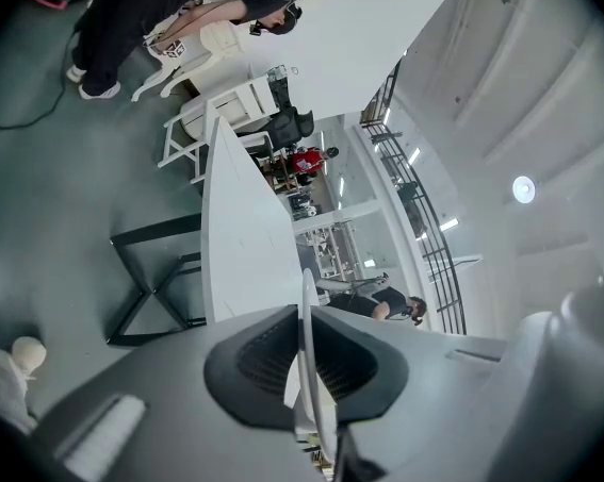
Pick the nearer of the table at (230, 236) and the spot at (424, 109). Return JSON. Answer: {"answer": "table at (230, 236)"}
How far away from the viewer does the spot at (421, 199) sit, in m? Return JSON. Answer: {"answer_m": 3.33}
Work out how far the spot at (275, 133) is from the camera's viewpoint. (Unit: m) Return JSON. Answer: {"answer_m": 1.31}
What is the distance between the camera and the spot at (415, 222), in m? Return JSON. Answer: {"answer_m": 3.30}
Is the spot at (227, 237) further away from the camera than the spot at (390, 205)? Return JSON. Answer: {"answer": false}
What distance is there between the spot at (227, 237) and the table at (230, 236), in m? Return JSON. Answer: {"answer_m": 0.01}
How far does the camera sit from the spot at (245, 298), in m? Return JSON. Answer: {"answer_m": 0.26}
